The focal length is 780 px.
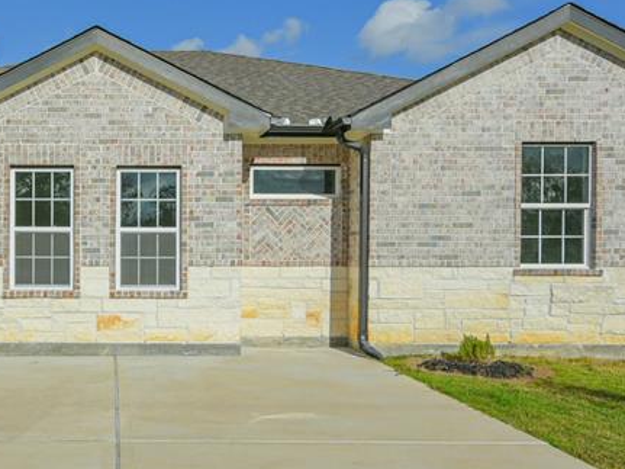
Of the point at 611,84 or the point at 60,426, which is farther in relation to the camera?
the point at 611,84

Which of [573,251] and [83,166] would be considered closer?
[83,166]

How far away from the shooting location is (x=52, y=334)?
11.2 metres

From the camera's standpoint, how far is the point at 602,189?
13.3 m

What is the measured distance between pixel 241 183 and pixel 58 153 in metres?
2.86

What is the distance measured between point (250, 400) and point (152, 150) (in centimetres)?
440

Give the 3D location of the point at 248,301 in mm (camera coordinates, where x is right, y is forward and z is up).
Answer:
(-1080, 12890, -1087)

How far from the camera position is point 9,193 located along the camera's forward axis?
11.0 m

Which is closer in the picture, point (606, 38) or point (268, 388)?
point (268, 388)

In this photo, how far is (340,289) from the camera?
13.2 metres

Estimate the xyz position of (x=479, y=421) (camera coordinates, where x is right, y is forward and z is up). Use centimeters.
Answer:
(156, 829, -182)

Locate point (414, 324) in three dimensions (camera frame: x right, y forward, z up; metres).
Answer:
(1.47, 12.73, -1.37)

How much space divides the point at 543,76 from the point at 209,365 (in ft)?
22.7

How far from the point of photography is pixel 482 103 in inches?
506

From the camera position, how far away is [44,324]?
36.5 feet

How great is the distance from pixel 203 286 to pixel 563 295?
5.61 metres

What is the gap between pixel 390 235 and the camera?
41.4 ft

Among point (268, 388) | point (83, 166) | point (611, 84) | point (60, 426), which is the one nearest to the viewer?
point (60, 426)

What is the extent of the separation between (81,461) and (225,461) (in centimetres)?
114

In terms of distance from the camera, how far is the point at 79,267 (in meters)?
11.2

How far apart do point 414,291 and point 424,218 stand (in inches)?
44.6

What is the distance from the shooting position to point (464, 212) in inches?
507

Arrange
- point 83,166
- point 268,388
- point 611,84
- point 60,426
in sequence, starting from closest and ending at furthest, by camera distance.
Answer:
point 60,426, point 268,388, point 83,166, point 611,84
